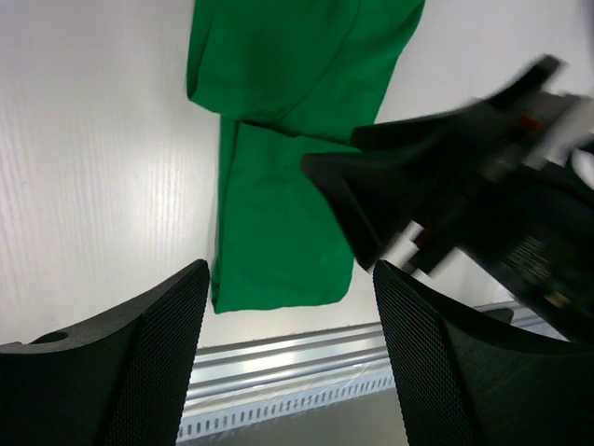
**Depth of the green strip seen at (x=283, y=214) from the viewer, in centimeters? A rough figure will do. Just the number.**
36

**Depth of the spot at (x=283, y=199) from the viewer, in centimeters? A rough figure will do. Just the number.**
36

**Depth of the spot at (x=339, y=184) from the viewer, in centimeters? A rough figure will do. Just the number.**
20

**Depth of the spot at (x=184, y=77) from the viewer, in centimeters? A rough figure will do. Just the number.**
31

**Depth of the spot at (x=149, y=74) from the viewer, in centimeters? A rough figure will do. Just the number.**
30

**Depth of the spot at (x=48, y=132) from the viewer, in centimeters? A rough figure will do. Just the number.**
28

